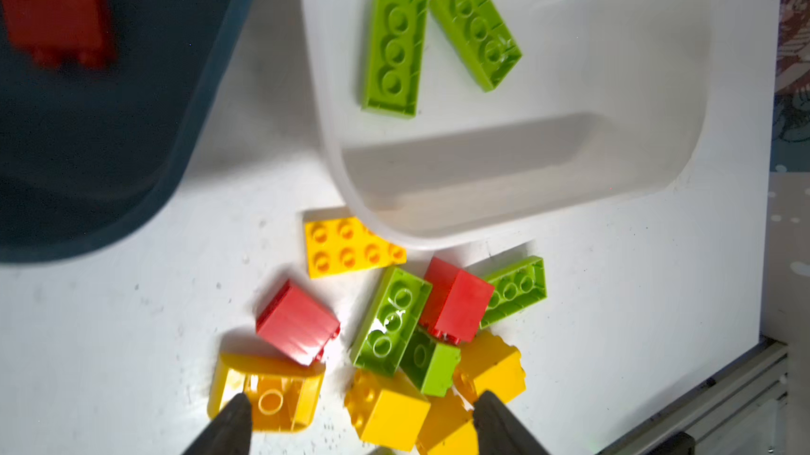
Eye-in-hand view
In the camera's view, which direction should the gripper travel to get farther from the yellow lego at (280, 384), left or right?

right

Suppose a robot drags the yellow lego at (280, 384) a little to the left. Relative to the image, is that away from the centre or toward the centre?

away from the centre

